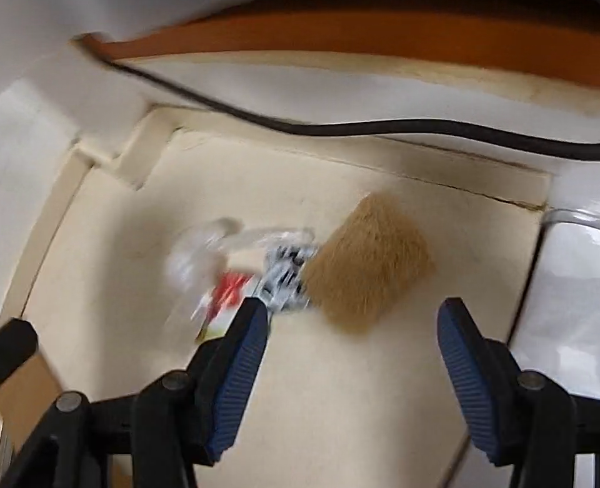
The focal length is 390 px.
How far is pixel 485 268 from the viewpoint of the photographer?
22.0 centimetres

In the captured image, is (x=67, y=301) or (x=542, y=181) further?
(x=67, y=301)

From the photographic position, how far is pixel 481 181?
0.227 m

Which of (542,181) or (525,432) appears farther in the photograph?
(542,181)

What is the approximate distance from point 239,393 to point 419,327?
16.2 centimetres

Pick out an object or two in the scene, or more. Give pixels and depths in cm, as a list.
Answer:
- wrapper (284, 269): 26.9 cm
- red packet (232, 287): 29.6 cm

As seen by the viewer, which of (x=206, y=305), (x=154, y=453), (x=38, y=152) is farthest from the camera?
(x=38, y=152)

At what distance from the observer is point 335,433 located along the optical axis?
0.223m

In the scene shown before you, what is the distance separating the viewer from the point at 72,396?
2.87 inches

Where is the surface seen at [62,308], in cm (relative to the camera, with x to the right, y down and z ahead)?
(-29.4, 8.5, 40.3)

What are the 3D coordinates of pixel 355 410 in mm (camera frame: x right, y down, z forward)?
(32, 105, 223)

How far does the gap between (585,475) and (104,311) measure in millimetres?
430

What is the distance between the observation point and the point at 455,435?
0.191 m

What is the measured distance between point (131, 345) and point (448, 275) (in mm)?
281

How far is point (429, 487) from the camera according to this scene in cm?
18.5

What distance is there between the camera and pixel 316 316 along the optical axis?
25.9 centimetres

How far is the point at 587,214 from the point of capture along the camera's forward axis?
0.646 ft

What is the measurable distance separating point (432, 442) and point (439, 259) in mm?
117
